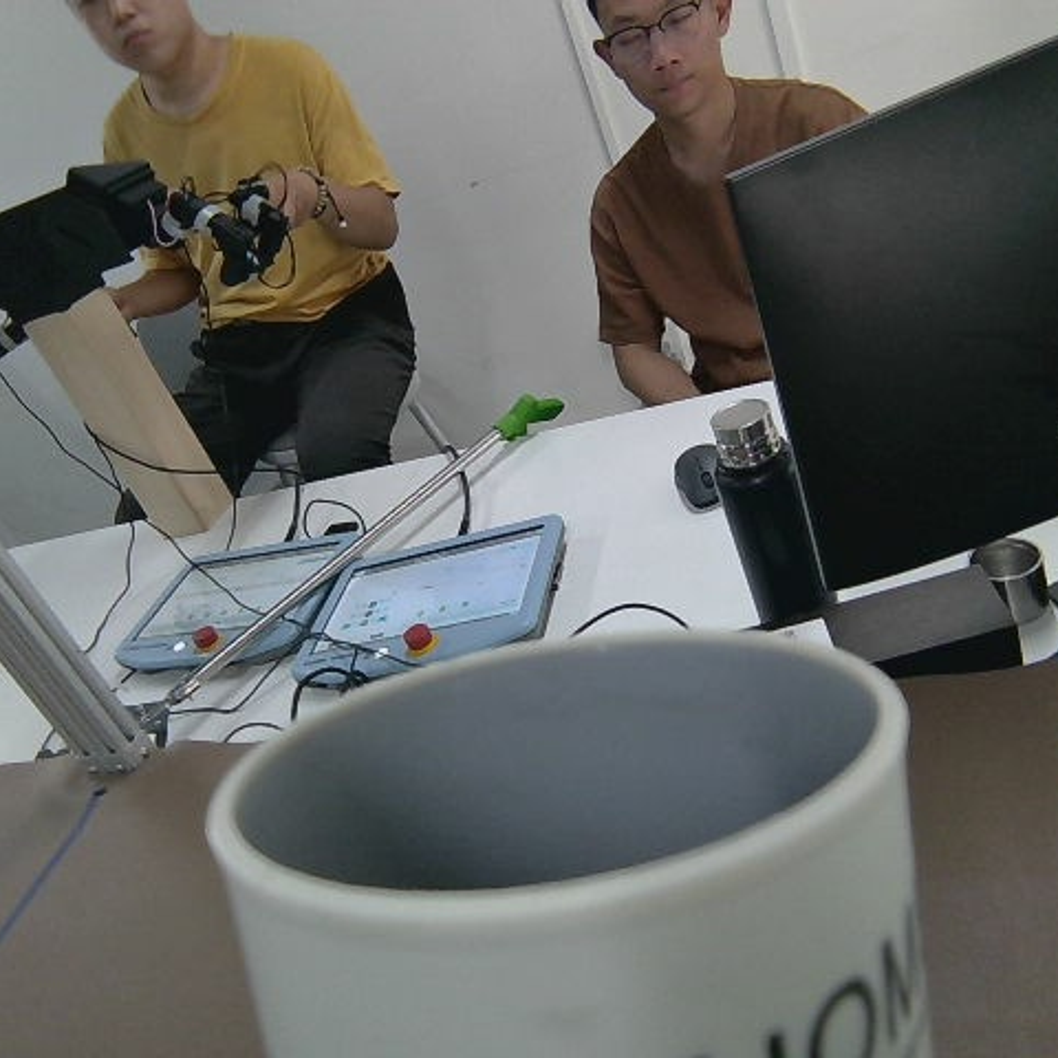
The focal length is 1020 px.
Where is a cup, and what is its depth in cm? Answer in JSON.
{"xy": [607, 847], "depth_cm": 16.0}
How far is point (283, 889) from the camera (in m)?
0.101
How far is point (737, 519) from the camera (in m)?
0.845
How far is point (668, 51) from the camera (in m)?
1.429
